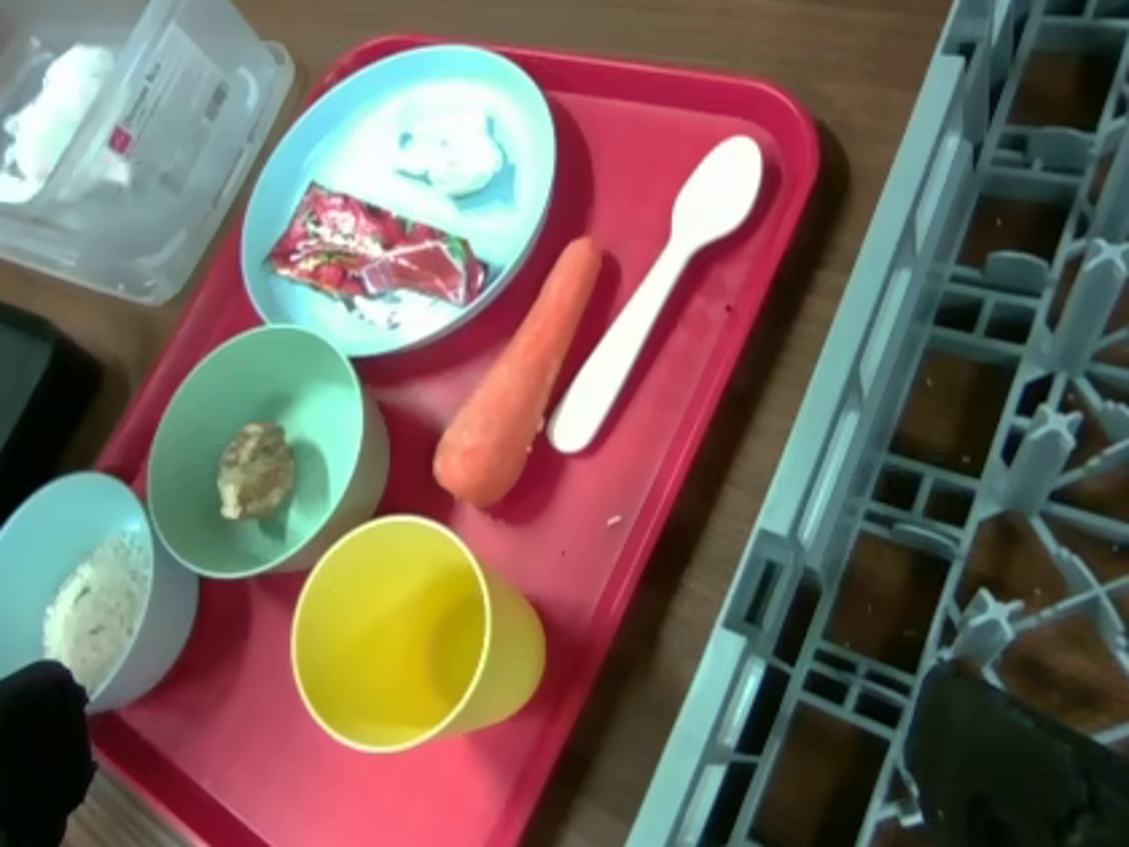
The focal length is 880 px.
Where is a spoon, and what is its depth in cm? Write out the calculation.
Position in the image: (716, 197)
Edges: (552, 445), (755, 141)
Size in the image = √((755 − 552)² + (445 − 141)²) = 366 px
Actual size ≈ 16.0 cm
Depth = focal length × actual size / size in the image = 880 × 16.0 / 366 = 38.5 cm
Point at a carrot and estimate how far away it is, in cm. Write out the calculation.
Position in the image: (495, 426)
Edges: (459, 498), (588, 240)
Size in the image = √((588 − 459)² + (498 − 240)²) = 288 px
Actual size ≈ 12.8 cm
Depth = focal length × actual size / size in the image = 880 × 12.8 / 288 = 39.1 cm
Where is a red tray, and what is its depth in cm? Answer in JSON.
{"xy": [294, 805], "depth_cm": 37.1}
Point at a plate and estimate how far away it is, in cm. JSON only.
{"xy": [334, 151], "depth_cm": 49.3}
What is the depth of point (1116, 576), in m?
0.28
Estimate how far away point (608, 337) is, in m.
0.38
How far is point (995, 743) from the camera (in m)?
0.08
